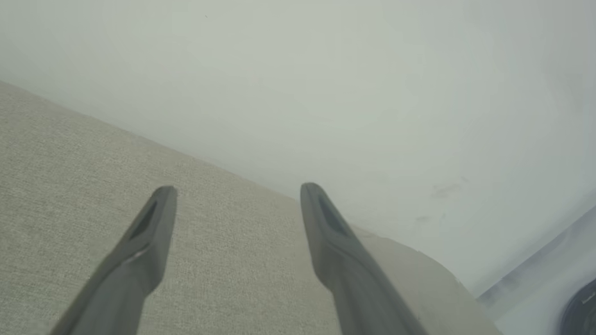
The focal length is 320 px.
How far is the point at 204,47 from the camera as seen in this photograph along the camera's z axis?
1.771 feet

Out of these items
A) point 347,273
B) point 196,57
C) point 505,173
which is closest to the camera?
point 347,273

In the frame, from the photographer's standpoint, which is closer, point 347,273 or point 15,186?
point 347,273

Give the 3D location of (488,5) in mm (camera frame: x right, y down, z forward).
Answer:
(367, -315, 651)

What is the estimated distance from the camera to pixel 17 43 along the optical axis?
1.485 feet

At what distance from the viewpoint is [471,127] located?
79.3 cm

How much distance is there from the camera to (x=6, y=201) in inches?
8.31

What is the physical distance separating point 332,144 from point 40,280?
59.8 centimetres

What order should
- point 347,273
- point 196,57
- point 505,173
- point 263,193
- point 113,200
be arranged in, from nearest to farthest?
point 347,273 → point 113,200 → point 263,193 → point 196,57 → point 505,173

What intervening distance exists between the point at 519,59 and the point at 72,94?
0.91m

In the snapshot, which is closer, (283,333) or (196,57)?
(283,333)

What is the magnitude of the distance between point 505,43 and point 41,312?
2.839 feet

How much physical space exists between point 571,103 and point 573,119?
0.05 meters

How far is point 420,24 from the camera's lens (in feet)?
2.08

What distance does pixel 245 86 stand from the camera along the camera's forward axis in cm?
59.6

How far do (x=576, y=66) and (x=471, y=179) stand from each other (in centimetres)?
33.7

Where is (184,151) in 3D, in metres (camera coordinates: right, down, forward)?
(-0.233, -0.034, 0.624)

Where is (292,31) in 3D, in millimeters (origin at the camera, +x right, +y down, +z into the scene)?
(-10, -246, 570)

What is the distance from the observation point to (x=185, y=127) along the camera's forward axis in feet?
1.98

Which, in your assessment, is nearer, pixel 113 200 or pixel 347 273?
pixel 347 273

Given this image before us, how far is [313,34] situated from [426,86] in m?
0.28

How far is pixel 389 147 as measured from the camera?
75.9cm

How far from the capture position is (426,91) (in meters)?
0.71
